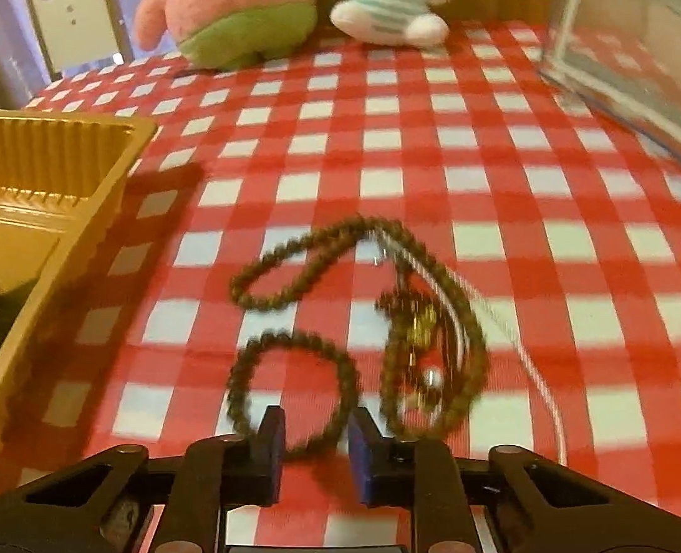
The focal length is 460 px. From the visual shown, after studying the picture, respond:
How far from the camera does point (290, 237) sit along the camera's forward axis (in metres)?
0.273

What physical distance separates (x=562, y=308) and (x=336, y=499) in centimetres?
14.1

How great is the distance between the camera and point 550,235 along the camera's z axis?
24.9cm

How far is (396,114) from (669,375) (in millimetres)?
273

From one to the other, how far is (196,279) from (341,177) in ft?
0.385

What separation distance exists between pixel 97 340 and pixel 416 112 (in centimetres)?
28.5

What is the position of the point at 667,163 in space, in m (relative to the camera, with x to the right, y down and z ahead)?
(0.249, -0.090, 0.284)

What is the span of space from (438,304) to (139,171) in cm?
27.4

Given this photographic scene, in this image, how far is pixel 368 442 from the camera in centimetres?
9.9

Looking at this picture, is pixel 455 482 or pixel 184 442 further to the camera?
pixel 184 442

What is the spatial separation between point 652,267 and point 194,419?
0.838 feet

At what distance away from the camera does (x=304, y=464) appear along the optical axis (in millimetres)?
180

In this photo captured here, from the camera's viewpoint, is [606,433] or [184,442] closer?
[606,433]

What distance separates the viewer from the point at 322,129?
0.355m

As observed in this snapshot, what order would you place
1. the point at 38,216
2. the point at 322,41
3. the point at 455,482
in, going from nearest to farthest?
the point at 455,482 → the point at 38,216 → the point at 322,41

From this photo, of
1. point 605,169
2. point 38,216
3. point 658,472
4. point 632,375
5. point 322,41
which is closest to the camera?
point 658,472

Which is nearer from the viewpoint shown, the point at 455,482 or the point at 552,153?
the point at 455,482

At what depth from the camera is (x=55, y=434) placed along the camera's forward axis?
201 mm

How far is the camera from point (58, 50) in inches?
50.22

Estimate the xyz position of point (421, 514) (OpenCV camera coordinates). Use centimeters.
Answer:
(1.3, 3.7, 6.5)

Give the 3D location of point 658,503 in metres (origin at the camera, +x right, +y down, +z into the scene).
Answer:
(0.133, 0.090, 0.142)

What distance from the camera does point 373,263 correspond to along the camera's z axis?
0.252m

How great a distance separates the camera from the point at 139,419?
0.664 ft
